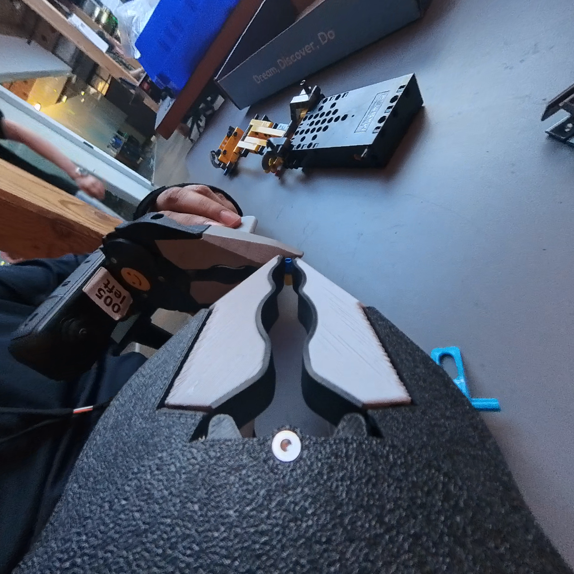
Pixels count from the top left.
Compute the depth of the spot at pixel 139,228 in camera coordinates.
Answer:
17.1 cm
Now find how far the spot at pixel 8,160 is from the spot at pixel 537,169.
Answer:
160.4 cm
Estimate depth: the spot at pixel 559,143.
Answer:
11.8 cm
Which has the lower depth value, the spot at pixel 215,29 or the spot at pixel 454,409?
Answer:
The spot at pixel 454,409
